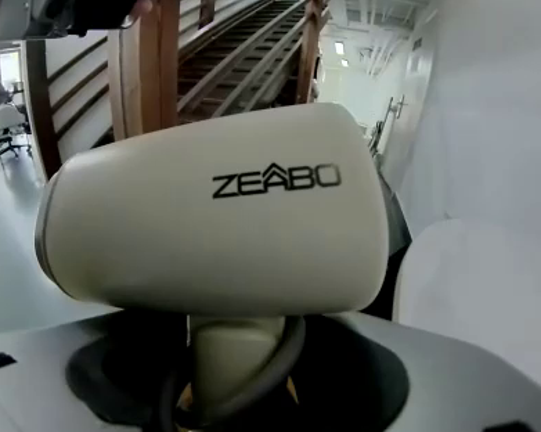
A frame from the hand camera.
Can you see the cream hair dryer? Yes.
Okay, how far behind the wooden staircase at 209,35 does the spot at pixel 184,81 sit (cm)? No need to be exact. Around 120 cm.
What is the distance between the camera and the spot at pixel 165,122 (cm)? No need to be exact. Around 57 cm.
